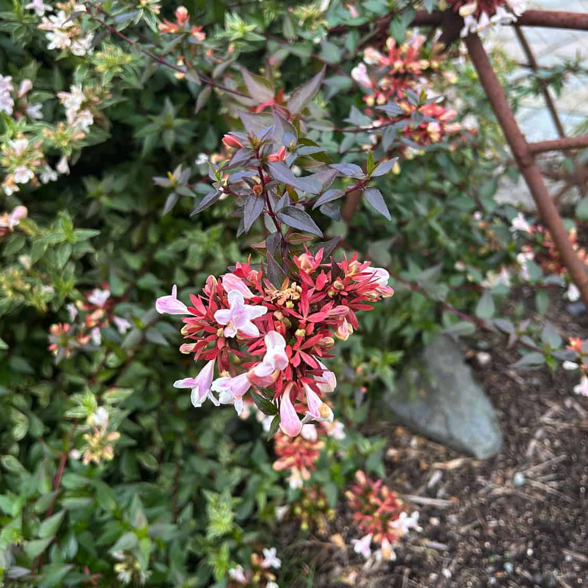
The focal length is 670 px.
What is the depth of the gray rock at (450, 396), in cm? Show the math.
Edges: (429, 338), (494, 456)
True size ≈ 12.9 cm
Apparent size = √((494 - 429)² + (456 - 338)²) = 135 px
Distance = focal length × true size / apparent size = 670 × 12.9 / 135 = 64.0 cm
